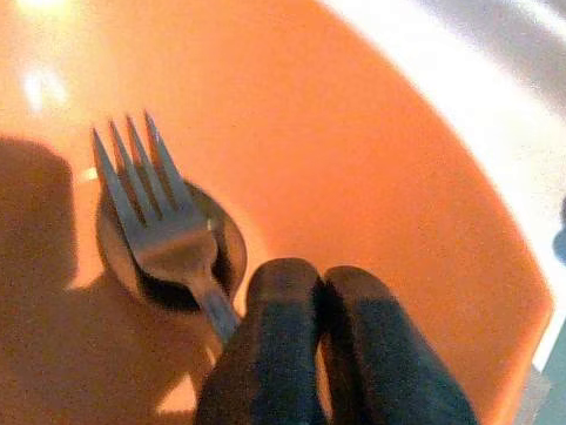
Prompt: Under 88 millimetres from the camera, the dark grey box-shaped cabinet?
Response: I can't answer that: there isn't a dark grey box-shaped cabinet in the photo.

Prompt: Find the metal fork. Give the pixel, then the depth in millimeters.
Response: (152, 203), 154 millimetres

